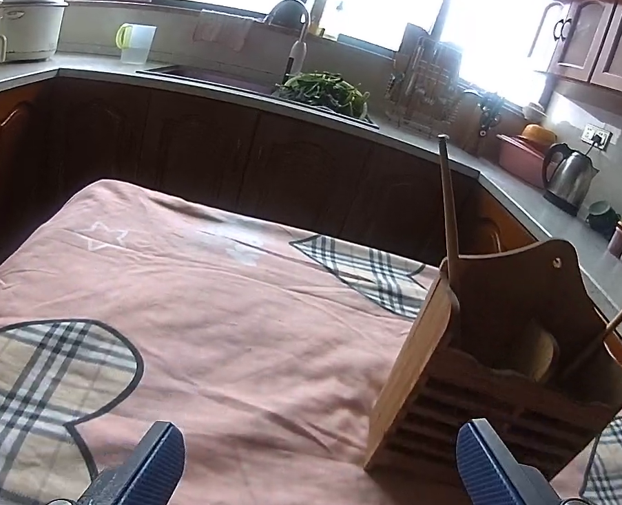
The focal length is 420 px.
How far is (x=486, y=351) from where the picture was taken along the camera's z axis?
26.7 centimetres

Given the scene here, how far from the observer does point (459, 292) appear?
261 mm

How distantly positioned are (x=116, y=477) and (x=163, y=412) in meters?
0.20

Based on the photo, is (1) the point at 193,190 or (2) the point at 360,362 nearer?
(2) the point at 360,362

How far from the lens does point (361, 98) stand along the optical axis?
1.46 m

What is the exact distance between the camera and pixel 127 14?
155.2 cm

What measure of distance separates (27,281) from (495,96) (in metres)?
1.75

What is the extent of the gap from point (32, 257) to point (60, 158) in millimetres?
1134

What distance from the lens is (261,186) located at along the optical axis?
1.34 m

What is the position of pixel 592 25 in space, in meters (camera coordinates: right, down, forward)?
(1.020, -0.894, 1.160)

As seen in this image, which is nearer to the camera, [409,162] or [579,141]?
[409,162]

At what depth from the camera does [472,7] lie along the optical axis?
67.39 inches

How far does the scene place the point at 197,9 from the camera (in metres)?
1.56

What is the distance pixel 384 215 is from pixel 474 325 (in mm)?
1134

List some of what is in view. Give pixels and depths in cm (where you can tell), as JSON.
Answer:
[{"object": "sink", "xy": [216, 77]}, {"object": "kettle", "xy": [568, 177], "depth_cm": 131.7}, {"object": "table", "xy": [200, 342], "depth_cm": 33.0}, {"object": "wooden utensil holder", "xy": [501, 377], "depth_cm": 21.9}]

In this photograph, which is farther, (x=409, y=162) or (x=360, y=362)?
(x=409, y=162)

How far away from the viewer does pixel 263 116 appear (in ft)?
4.05

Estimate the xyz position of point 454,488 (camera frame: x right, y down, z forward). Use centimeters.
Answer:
(10.7, 17.1, 26.5)
